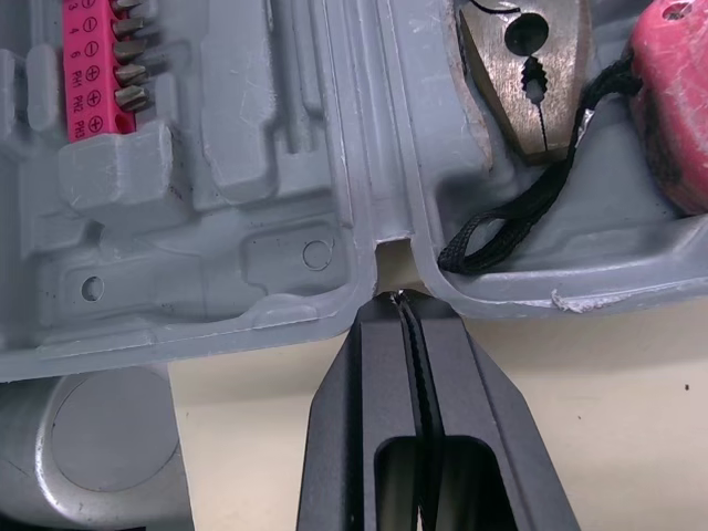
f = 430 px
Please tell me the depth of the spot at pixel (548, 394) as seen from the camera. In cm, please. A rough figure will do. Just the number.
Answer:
11
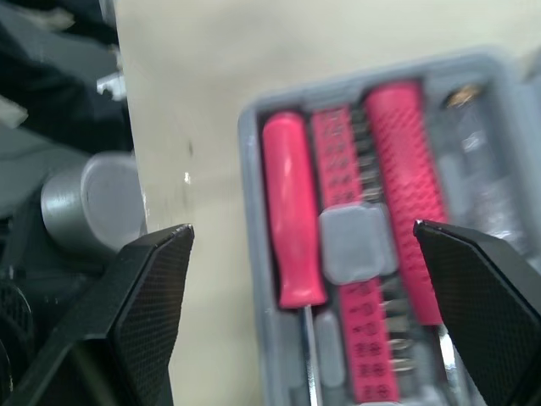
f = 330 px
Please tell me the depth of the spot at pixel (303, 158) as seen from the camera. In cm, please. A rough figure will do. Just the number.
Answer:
15
